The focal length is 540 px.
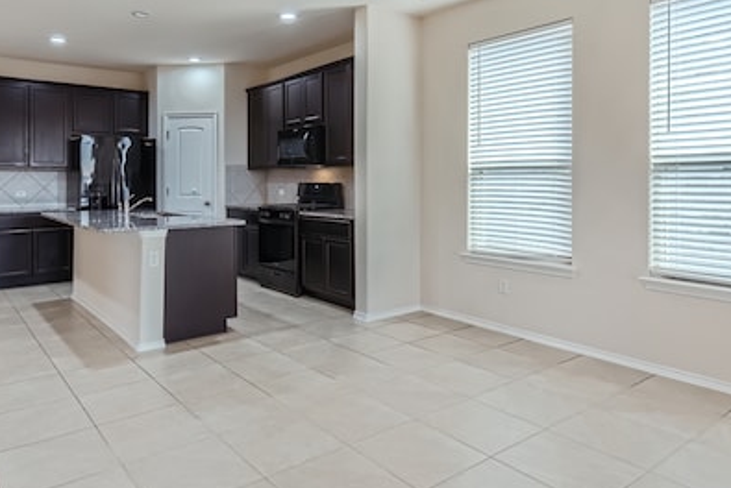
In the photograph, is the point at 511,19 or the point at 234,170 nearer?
the point at 511,19

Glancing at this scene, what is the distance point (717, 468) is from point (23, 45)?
6.67m

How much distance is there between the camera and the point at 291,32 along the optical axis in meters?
5.28

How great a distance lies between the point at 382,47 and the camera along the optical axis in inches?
181

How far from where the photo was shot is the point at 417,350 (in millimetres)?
4037

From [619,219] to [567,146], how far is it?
625 mm

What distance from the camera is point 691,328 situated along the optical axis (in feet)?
11.7

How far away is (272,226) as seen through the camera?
592 centimetres

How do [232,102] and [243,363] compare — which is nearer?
[243,363]

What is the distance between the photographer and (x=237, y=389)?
126 inches

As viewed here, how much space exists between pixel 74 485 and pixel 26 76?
570 centimetres

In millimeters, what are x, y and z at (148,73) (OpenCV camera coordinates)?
(-2929, -2307, 6780)

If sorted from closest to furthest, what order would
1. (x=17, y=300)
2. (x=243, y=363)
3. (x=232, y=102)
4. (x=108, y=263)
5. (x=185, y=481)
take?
1. (x=185, y=481)
2. (x=243, y=363)
3. (x=108, y=263)
4. (x=17, y=300)
5. (x=232, y=102)

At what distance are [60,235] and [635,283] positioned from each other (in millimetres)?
5700

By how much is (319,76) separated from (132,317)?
3.08 metres

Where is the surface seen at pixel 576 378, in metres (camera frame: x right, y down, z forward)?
(1.28, 0.81, 3.62)

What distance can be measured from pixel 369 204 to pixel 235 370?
6.02 ft

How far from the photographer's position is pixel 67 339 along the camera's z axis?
4.00m

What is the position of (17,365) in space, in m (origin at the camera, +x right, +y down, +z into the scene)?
(-2.31, 0.80, 3.44)

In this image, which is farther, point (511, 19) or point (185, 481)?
point (511, 19)

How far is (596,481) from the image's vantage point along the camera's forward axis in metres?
2.45

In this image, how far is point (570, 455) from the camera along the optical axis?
2654mm

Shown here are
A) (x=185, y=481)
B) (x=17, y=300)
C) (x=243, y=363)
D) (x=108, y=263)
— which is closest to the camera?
(x=185, y=481)
